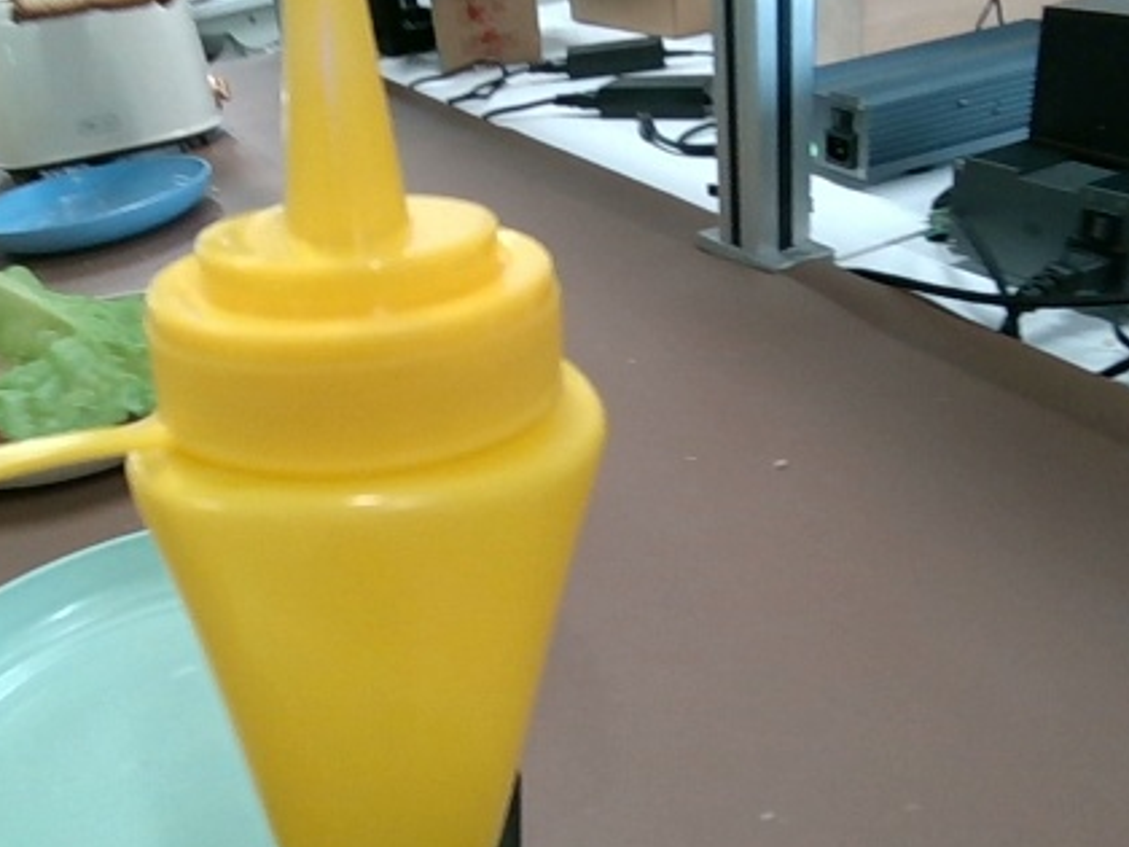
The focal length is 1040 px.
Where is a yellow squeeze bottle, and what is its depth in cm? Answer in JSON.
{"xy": [361, 490], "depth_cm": 8.1}
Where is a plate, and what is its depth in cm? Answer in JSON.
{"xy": [47, 219], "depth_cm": 84.5}
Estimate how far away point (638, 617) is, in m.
0.345
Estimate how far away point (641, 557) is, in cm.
37.3
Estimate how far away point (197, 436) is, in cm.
8.3
